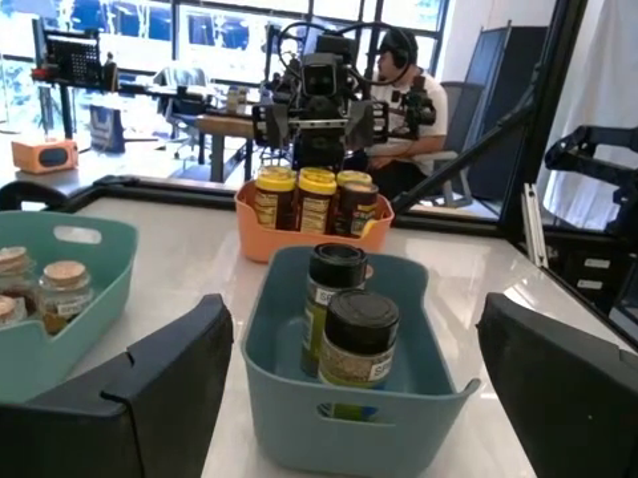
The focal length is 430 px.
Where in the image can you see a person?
[403, 79]

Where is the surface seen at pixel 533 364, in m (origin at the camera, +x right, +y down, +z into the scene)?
(0.041, 0.024, 0.082)

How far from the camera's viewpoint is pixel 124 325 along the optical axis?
0.410 m

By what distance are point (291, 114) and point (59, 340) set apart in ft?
1.266

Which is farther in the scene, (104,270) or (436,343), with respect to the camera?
(104,270)

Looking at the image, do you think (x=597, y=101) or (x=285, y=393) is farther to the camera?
(x=597, y=101)

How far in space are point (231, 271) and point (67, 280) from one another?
0.203 meters

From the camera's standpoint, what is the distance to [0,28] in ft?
11.023

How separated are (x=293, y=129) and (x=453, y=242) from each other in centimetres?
34.6

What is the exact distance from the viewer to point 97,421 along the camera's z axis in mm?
51

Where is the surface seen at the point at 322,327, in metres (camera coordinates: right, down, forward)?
(0.002, 0.071, 0.345)

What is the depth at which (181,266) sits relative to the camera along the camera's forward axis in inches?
20.81

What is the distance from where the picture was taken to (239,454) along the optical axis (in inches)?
11.49

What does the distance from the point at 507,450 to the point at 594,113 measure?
282.3 centimetres

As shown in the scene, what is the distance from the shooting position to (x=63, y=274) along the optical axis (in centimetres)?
35.9

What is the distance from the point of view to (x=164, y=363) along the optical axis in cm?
7.0

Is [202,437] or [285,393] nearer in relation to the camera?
[202,437]

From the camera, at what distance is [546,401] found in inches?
3.11
